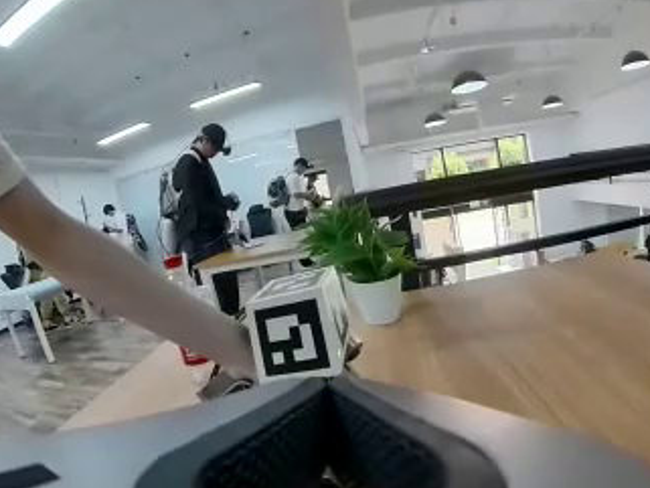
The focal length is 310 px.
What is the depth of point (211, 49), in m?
4.40
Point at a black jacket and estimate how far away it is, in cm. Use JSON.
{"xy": [201, 217], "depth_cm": 235.2}
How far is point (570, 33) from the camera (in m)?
4.45
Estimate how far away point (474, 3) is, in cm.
385.4
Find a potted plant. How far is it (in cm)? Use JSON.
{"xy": [345, 237], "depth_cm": 59.2}
